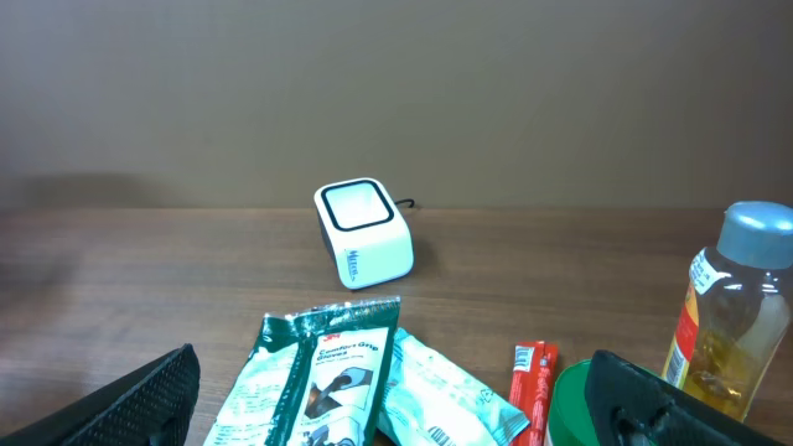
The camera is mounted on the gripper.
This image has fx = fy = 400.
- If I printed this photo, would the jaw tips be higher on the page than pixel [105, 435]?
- yes
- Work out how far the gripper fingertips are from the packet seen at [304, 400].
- about 22.2 cm
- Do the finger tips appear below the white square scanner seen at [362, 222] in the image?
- yes
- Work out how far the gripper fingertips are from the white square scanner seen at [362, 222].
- about 36.3 cm
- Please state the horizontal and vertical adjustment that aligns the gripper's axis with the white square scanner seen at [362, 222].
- left: 3.6 cm, down: 11.8 cm
